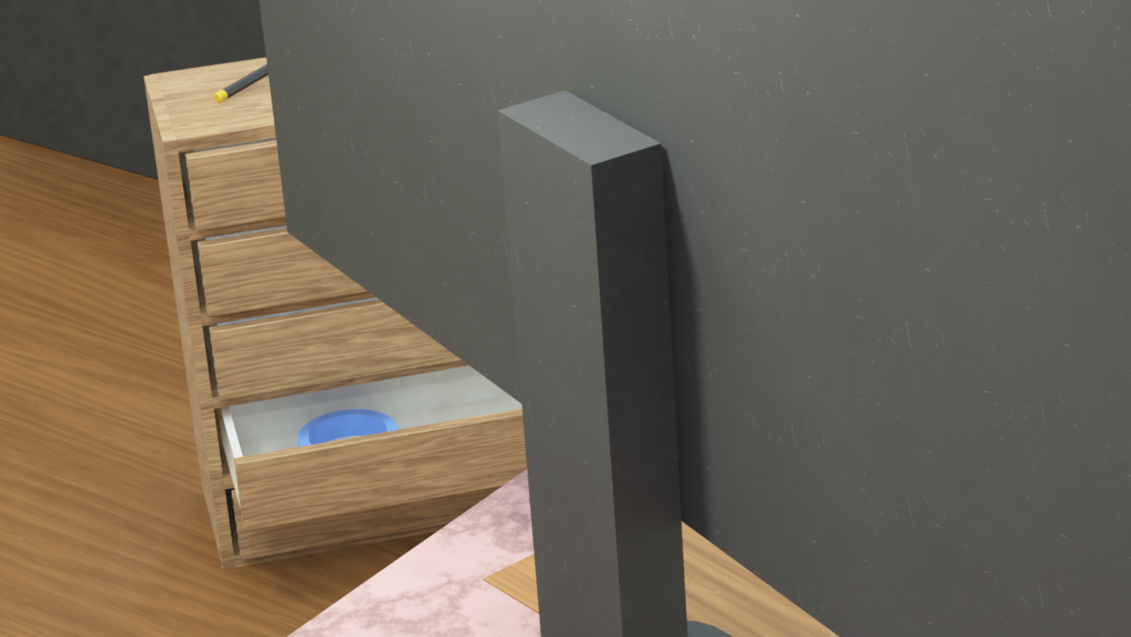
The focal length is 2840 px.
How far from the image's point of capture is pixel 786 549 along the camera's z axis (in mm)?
869

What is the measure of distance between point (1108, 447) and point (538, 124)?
0.783 feet

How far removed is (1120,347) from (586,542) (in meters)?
0.271

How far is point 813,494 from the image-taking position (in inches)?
33.29

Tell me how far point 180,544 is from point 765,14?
6.879 ft

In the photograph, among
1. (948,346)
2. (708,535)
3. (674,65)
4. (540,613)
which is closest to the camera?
(948,346)

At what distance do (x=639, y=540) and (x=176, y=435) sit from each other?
215.3cm

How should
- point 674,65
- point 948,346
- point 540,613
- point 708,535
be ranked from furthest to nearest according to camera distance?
point 540,613
point 708,535
point 674,65
point 948,346

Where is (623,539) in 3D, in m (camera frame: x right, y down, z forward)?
(0.018, 0.071, 0.909)

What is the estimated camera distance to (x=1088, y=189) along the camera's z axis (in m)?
0.690

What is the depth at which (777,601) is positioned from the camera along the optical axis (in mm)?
1143

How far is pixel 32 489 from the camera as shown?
2.937 m

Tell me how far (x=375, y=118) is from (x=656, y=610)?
22.4 centimetres

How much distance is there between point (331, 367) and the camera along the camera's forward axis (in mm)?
2691

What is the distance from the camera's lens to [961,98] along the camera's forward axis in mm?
724

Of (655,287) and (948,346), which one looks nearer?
(948,346)

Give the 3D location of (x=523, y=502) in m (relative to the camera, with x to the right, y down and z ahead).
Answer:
(-0.018, 0.079, 1.228)

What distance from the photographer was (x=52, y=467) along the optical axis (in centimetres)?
297.5

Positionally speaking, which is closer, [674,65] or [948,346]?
[948,346]

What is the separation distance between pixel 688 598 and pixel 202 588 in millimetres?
1648

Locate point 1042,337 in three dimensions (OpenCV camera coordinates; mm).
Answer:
(121, 5, 724)

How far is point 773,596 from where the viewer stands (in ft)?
3.762
